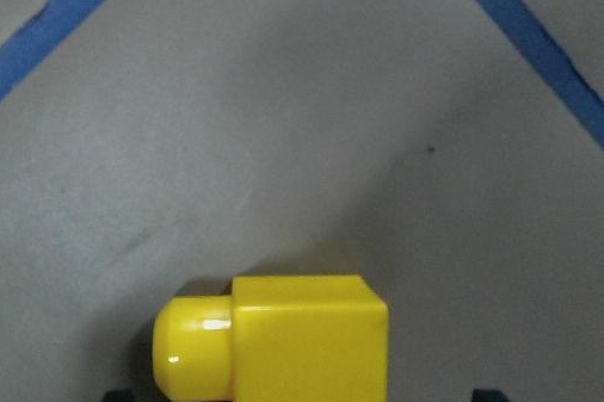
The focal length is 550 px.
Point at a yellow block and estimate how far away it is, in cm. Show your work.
Pixel: (297, 358)
Opposite edges: (156, 379), (386, 379)
Apparent size = 386 − 156 = 230 px
Real size ≈ 5.6 cm
Depth = focal length × real size ÷ apparent size = 550 × 5.6 ÷ 230 = 13.4 cm
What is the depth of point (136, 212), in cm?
15.4
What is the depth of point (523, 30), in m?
0.155
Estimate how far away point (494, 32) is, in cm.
15.5
